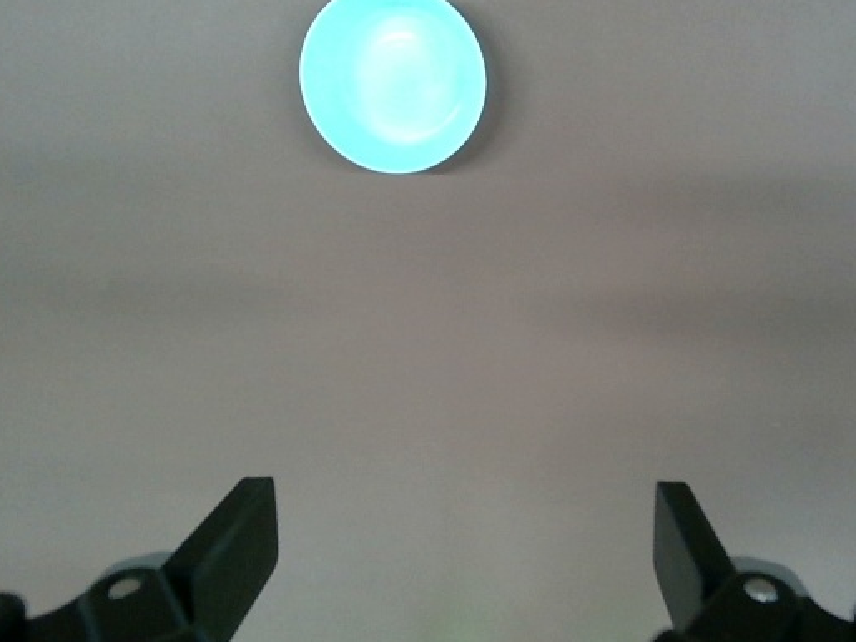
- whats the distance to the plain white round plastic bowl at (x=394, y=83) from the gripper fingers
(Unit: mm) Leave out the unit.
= 349
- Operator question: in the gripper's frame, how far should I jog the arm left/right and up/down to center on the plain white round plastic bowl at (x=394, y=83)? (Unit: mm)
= left 70 and up 150
